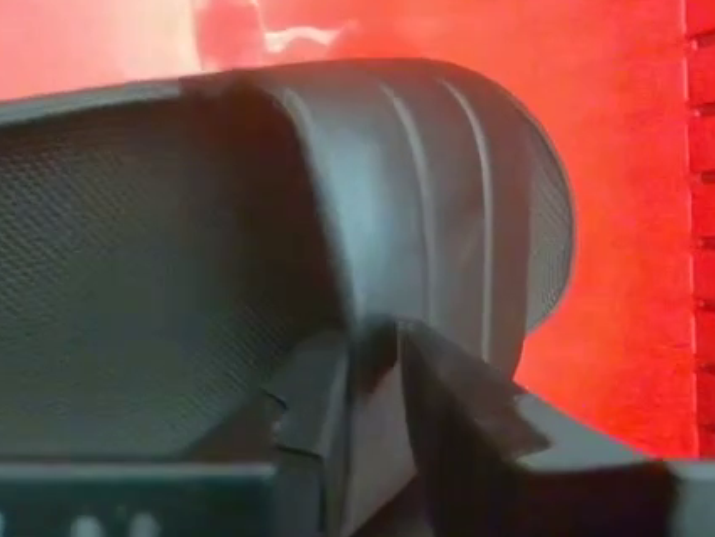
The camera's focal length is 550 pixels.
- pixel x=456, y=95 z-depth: 0.151 m
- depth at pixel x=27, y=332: 0.119 m
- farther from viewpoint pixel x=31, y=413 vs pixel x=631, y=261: pixel x=631, y=261
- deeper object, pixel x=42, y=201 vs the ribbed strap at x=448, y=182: the ribbed strap at x=448, y=182
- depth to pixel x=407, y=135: 0.129 m
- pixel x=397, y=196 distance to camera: 0.124 m
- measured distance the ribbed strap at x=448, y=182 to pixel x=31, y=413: 0.115 m
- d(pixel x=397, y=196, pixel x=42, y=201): 0.080 m
